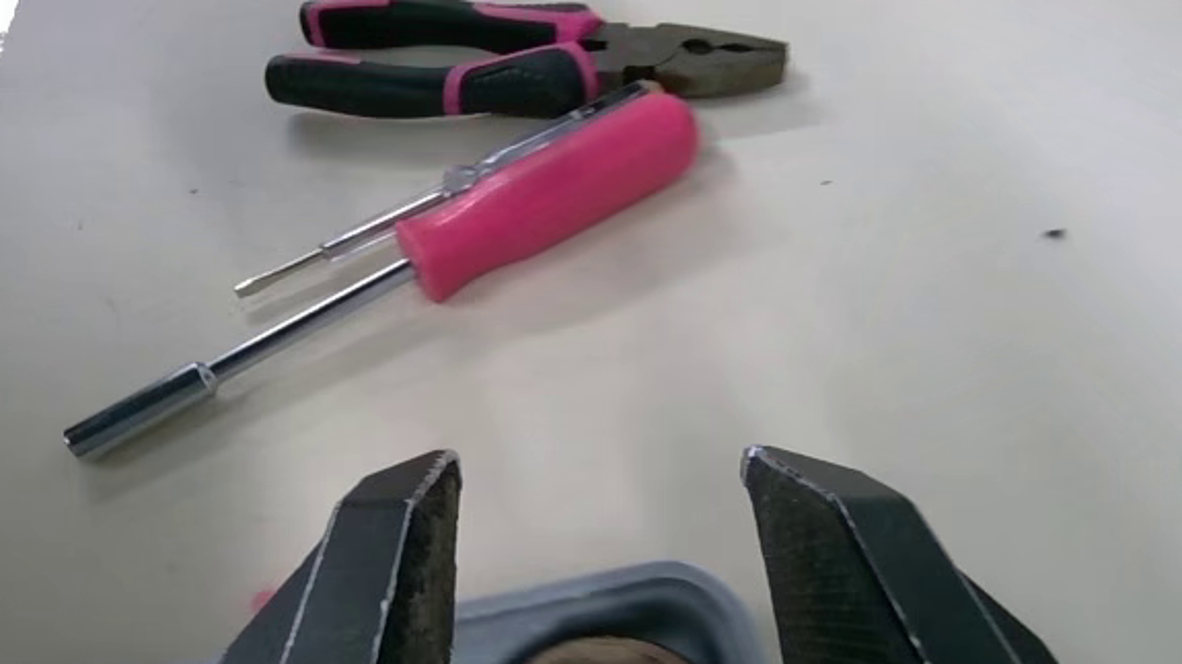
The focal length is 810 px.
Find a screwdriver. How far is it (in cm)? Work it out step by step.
Position in the image: (617, 151)
Edge pixels: (66, 441), (692, 111)
Apparent span = sqrt((692 - 66)**2 + (441 - 111)**2) = 708 px
Actual span ~ 16.9 cm
Depth = focal length * actual span / apparent span = 810 * 16.9 / 708 = 19.3 cm
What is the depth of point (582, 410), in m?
0.183
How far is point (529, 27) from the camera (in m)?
0.236
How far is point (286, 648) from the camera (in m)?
0.064
